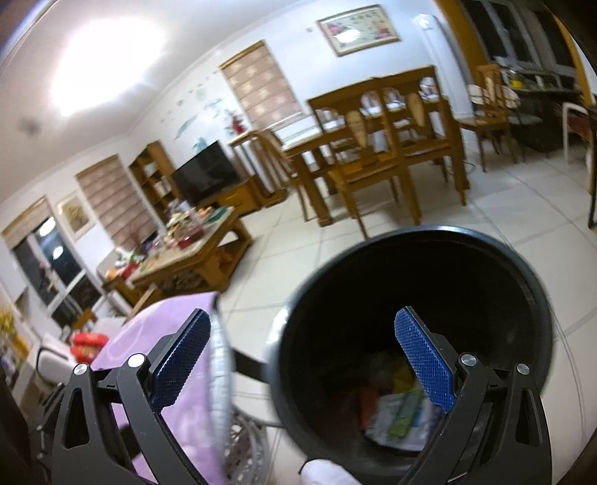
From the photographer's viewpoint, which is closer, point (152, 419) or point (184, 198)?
point (152, 419)

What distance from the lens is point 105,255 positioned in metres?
2.863

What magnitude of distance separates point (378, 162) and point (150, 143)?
160.82 inches

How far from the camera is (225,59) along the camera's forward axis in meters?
2.558

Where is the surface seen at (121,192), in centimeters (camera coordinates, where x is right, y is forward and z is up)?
(-337.7, 333.7, 107.8)

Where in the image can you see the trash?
(399,414)

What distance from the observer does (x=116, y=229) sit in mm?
3131

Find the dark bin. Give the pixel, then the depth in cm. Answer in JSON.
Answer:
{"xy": [354, 317], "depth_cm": 29.9}

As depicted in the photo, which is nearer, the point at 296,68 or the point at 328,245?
the point at 328,245

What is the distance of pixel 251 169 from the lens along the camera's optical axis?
334.4cm

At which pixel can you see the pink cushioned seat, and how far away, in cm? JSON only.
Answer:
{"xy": [200, 401], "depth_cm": 18.8}

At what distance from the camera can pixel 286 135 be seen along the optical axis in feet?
10.605

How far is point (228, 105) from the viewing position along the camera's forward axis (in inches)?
119.71

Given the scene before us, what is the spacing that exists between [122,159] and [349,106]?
458.9 centimetres

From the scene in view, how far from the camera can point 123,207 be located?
131.09 inches

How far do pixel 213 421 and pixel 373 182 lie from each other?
1445 millimetres

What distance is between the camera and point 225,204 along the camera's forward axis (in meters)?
3.432

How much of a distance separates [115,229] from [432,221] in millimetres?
4526

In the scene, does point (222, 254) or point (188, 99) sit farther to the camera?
point (188, 99)

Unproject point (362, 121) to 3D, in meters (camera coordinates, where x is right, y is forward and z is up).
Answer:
(0.356, 1.141, 0.729)
